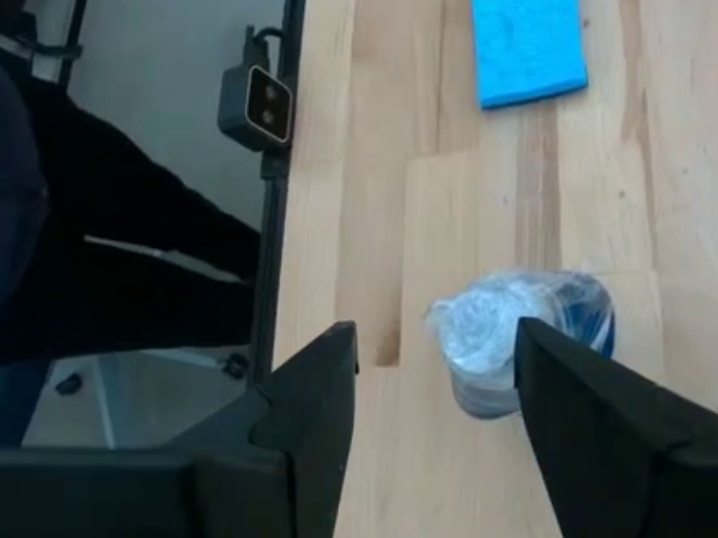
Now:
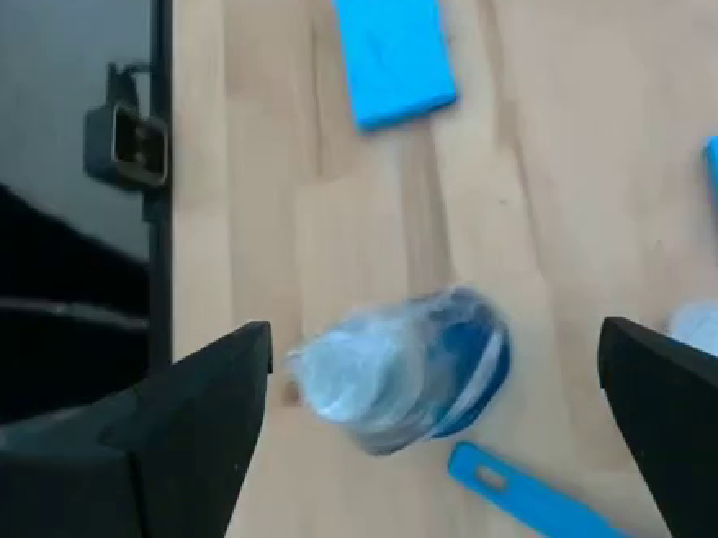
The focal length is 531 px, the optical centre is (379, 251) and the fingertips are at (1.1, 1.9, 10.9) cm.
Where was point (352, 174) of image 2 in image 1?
[469, 150]
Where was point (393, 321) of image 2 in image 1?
[532, 288]
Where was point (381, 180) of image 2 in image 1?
[497, 159]
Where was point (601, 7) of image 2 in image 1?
out of view
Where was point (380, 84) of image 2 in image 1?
[508, 64]
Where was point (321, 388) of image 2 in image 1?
[460, 339]
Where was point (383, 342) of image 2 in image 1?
[524, 305]
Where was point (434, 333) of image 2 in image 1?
[560, 308]
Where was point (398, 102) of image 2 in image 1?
[524, 84]
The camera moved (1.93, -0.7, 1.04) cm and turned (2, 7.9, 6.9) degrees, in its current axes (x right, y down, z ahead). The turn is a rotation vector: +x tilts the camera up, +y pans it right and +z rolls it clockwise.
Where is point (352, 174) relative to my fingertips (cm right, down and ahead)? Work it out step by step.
Same point in image 1: (469, 150)
Lens distortion: small
Corrected for the turn = (469, 150) rotated by (-2, -7.9, -6.9) degrees = (383, 165)
Parallax in x = 383 - 352 = 31 px
Pixels from centre = 383 - 379 = 4 px
Depth = (focal length * move right - pixels from centre * move ahead) / parallax = (531 * 1.93 - 4 * 1.04) / 31 = (1024.83 - 4.16) / 31 = 1020.67 / 31 = 32.9 cm
Right of the camera = (x - centre x) * depth / focal length = (352 - 379) * 32.9 / 531 = -1.7 cm
Down from the camera = (y - centre y) * depth / focal length = (174 - 251) * 32.9 / 531 = -4.8 cm
From the fingertips = (right, down, depth) - fingertips = (-1.7, -4.8, 32.9) - (1.1, 1.9, 10.9) = (-2.8, -6.7, 22.0) cm
If I closed now, would that point be between the fingertips? no
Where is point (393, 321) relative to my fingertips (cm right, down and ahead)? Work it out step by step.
Same point in image 1: (532, 288)
Lens distortion: small
Corrected for the turn = (532, 288) rotated by (-2, -7.9, -6.9) degrees = (460, 291)
Parallax in x = 460 - 393 = 67 px
Pixels from centre = 460 - 379 = 81 px
Depth = (focal length * move right - pixels from centre * move ahead) / parallax = (531 * 1.93 - 81 * 1.04) / 67 = (1024.83 - 84.24) / 67 = 940.59 / 67 = 14.0 cm
Right of the camera = (x - centre x) * depth / focal length = (393 - 379) * 14.0 / 531 = 0.4 cm
Down from the camera = (y - centre y) * depth / focal length = (321 - 251) * 14.0 / 531 = 1.8 cm
From the fingertips = (right, down, depth) - fingertips = (0.4, 1.8, 14.0) - (1.1, 1.9, 10.9) = (-0.7, -0.1, 3.1) cm
If I closed now, would that point be between the fingertips? no
